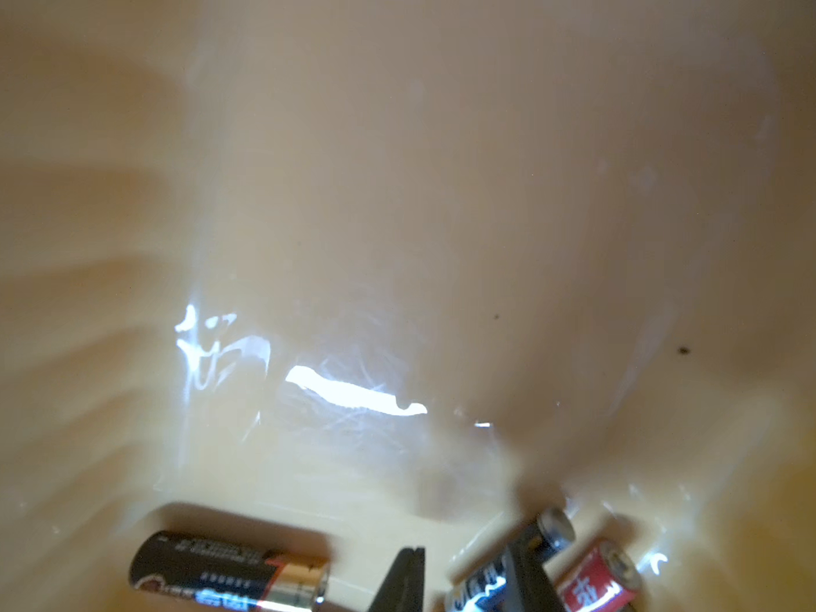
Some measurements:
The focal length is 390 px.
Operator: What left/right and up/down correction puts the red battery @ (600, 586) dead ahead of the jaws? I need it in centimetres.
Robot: Right 3.6 centimeters, down 0.8 centimeters
